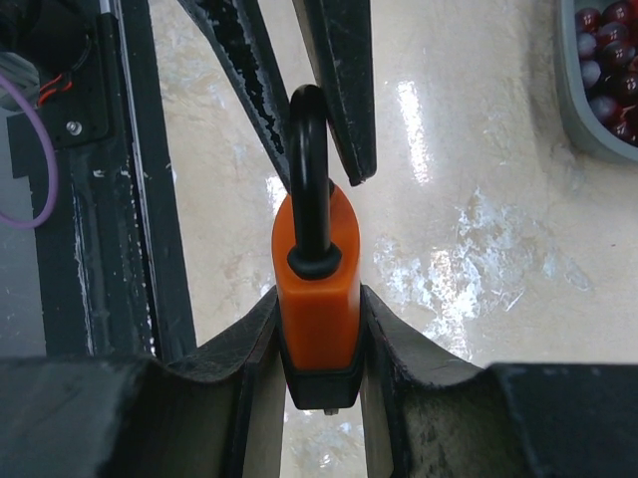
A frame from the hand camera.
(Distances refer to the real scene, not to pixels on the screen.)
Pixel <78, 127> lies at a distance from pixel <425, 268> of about 35.6 cm.
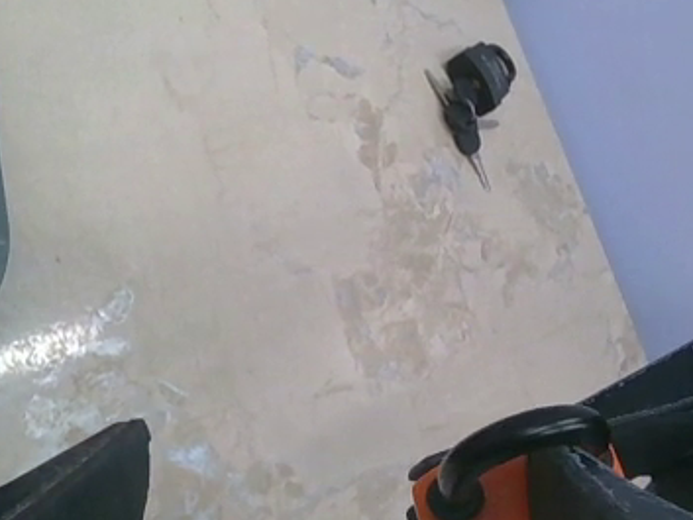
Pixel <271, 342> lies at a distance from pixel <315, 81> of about 20.3 cm.
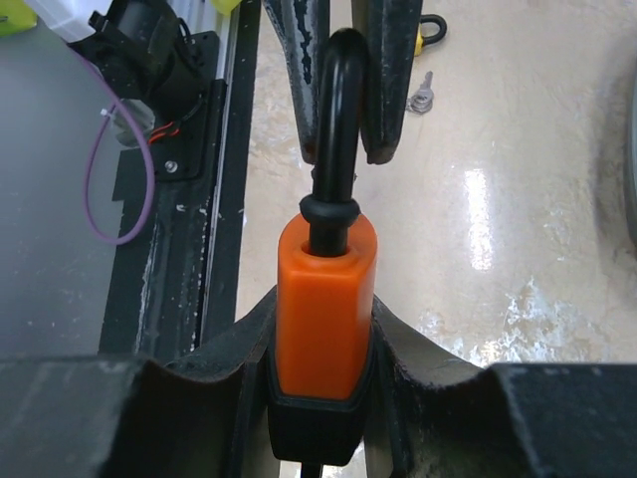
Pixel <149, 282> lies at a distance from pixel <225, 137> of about 18.1 cm.
